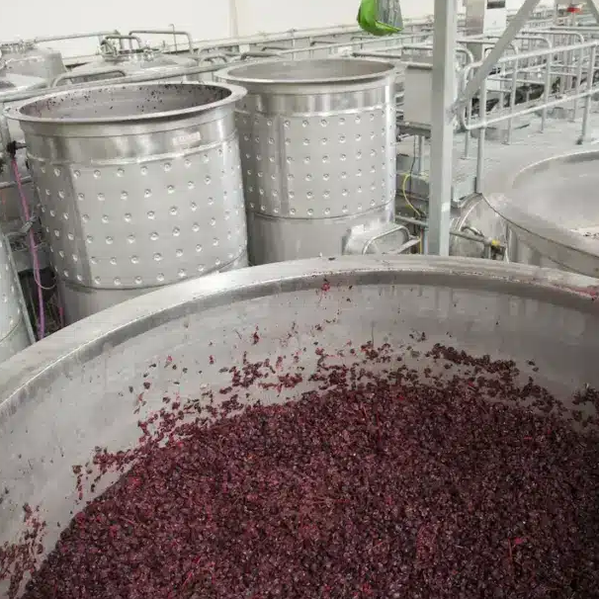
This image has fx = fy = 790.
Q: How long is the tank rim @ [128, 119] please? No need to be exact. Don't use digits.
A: one hundred twenty-eight centimetres
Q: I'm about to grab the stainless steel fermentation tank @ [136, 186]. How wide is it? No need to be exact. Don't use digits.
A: one hundred twenty-seven centimetres
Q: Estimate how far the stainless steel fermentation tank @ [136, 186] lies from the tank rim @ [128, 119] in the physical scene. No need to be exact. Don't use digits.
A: thirty-five centimetres
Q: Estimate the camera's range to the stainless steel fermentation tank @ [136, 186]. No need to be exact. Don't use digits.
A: four hundred sixteen centimetres
